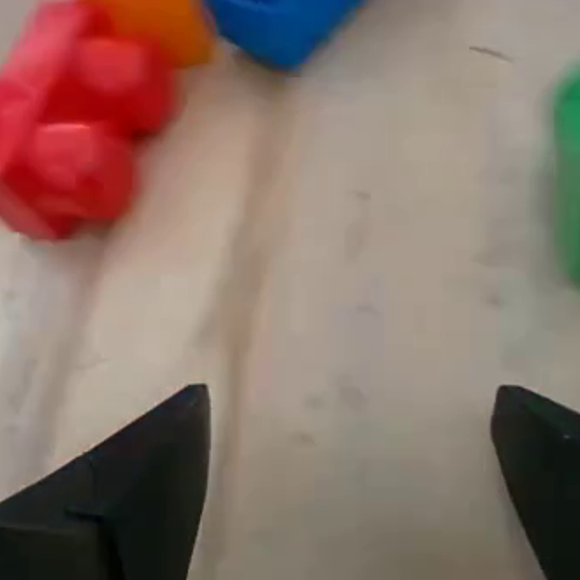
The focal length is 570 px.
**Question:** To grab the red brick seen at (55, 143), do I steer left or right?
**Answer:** left

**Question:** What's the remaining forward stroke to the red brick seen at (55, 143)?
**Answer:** about 5.5cm

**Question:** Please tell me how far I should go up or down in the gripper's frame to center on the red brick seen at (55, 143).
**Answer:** up 4.6cm

